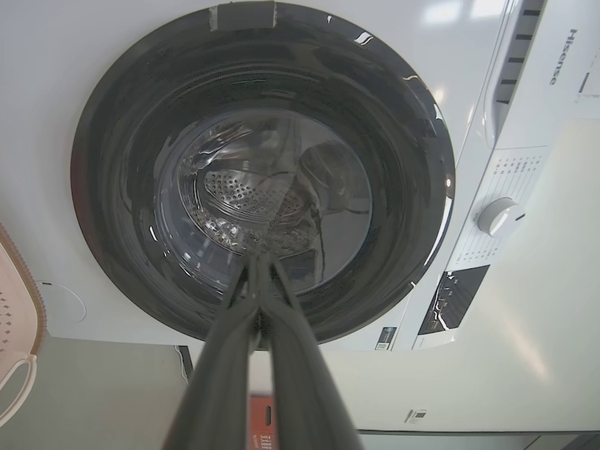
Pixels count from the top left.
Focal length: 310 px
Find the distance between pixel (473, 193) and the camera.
19.2 inches
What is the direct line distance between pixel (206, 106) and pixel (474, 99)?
13.3 inches
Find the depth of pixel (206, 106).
14.4 inches
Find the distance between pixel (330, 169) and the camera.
17.4 inches
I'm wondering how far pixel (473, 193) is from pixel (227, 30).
15.9 inches
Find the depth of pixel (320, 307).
20.5 inches
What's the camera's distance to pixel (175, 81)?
13.1 inches
